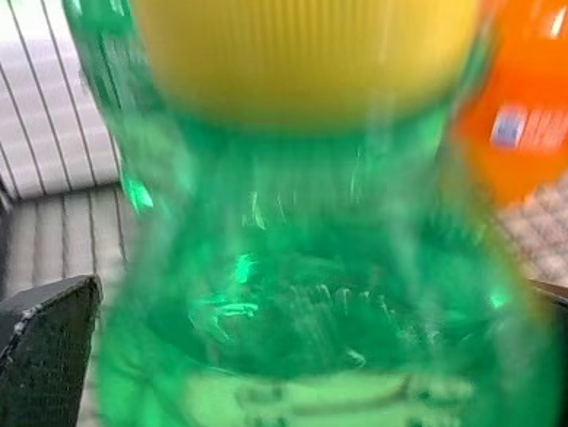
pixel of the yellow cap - (300, 3)
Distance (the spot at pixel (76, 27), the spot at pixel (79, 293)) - 12.1 cm
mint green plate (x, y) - Not in frame
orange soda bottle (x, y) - (548, 62)
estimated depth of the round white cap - Round white cap not found
